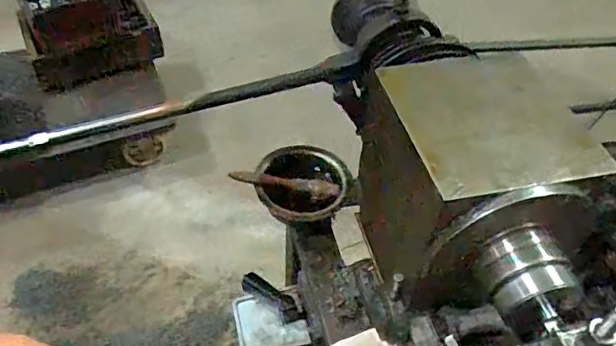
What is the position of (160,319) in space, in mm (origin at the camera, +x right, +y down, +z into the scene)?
(-405, 402, 1467)

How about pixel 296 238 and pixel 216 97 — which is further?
pixel 296 238

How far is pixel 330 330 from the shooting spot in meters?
0.700

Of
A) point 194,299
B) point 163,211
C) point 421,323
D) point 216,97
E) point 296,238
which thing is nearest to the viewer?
point 421,323

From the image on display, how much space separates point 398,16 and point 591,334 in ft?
1.276

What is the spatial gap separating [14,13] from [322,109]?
3.107 ft

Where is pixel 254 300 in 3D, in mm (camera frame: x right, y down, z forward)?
(-74, 175, 743)

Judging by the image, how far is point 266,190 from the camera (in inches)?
29.53

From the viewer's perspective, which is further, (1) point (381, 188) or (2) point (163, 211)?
(2) point (163, 211)

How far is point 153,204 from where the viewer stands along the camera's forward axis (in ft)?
5.700

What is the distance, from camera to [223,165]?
1933mm

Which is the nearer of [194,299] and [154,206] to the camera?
[194,299]

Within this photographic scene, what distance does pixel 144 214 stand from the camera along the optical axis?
5.589ft

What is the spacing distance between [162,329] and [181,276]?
0.541ft

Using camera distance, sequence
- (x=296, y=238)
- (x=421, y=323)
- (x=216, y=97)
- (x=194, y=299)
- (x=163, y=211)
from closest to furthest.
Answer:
(x=421, y=323) → (x=216, y=97) → (x=296, y=238) → (x=194, y=299) → (x=163, y=211)

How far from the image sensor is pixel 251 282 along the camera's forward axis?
73.4 cm

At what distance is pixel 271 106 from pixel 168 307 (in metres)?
0.705

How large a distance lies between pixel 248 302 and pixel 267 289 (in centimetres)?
3.2

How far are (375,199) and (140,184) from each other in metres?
1.269

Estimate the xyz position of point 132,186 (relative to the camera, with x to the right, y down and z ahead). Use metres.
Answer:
(-0.582, 0.045, 1.777)

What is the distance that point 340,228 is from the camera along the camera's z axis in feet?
2.500

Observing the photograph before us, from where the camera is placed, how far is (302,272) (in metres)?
0.759

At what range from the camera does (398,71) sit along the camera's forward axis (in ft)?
1.852
